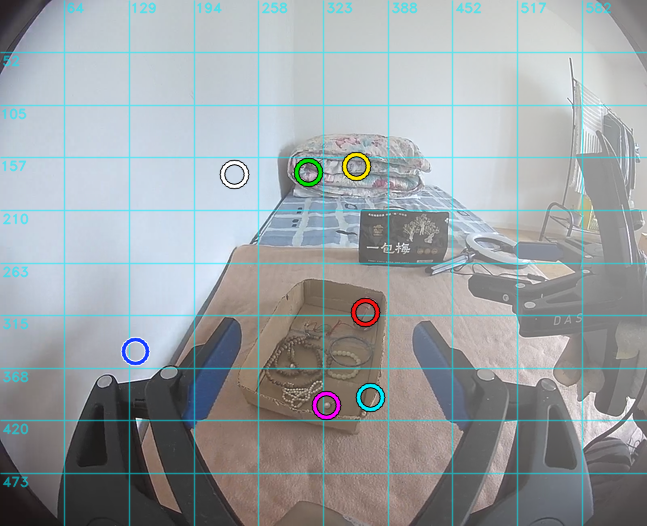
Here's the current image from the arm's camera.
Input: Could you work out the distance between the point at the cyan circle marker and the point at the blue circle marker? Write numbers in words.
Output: three hundred forty-nine millimetres
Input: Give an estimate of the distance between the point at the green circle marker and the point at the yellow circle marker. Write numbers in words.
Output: two hundred forty-six millimetres
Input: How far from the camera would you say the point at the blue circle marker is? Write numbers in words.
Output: two hundred seventy-nine millimetres
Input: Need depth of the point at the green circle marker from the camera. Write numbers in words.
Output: one thousand two hundred eleven millimetres
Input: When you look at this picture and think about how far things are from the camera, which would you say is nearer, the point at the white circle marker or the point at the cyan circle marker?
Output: the point at the cyan circle marker
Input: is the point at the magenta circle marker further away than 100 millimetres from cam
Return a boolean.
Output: true
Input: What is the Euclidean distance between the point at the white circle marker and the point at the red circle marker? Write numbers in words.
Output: five hundred thirty-three millimetres
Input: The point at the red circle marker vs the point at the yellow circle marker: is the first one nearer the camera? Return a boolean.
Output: true
